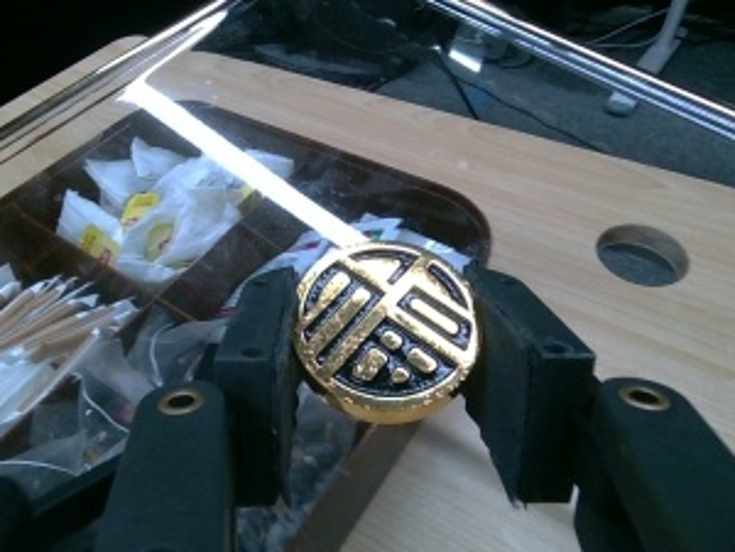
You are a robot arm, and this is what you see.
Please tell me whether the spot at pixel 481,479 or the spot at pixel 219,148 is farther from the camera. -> the spot at pixel 219,148
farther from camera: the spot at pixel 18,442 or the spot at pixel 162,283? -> the spot at pixel 162,283
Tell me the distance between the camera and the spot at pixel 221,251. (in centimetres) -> 27.8 cm
